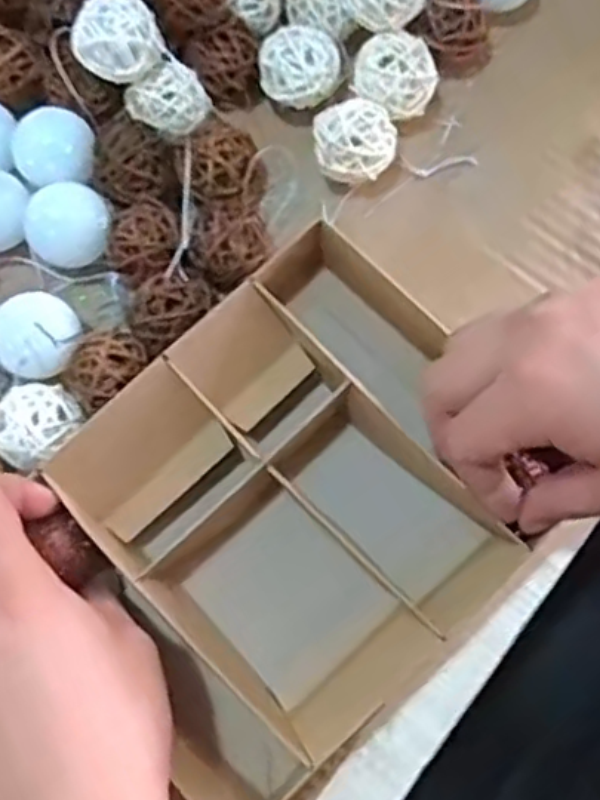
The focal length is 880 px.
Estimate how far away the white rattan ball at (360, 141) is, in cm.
42.2
